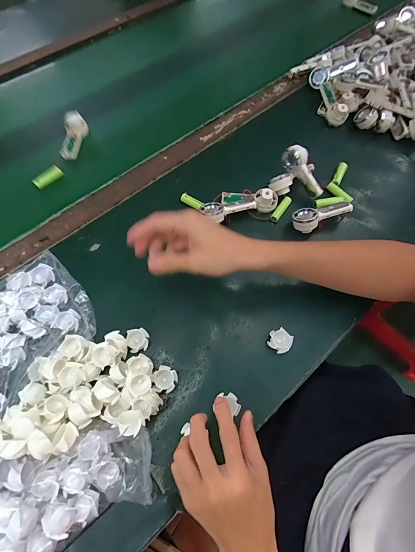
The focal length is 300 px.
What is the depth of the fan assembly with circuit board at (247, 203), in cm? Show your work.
Endpoints: (199, 211), (277, 195)
Physical span ≈ 13.1 cm
Span in the image = √((277 - 199)² + (211 - 195)²) = 80 px
Distance from the camera = focal length · physical span / span in the image = 300 · 13.1 / 80 = 49.1 cm
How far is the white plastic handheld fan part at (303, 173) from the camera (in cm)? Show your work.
Endpoints: (294, 144), (316, 197)
Physical span ≈ 9.5 cm
Span in the image = √((316 - 294)² + (197 - 144)²) = 57 px
Distance from the camera = focal length · physical span / span in the image = 300 · 9.5 / 57 = 50.0 cm
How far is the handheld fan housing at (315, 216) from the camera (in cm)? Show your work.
Endpoints: (295, 229), (348, 202)
Physical span ≈ 9.6 cm
Span in the image = √((348 - 295)² + (229 - 202)²) = 59 px
Distance from the camera = focal length · physical span / span in the image = 300 · 9.6 / 59 = 48.8 cm
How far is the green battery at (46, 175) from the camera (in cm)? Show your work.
Endpoints: (35, 187), (60, 169)
Physical span ≈ 5.4 cm
Span in the image = √((60 - 35)² + (187 - 169)²) = 31 px
Distance from the camera = focal length · physical span / span in the image = 300 · 5.4 / 31 = 52.3 cm
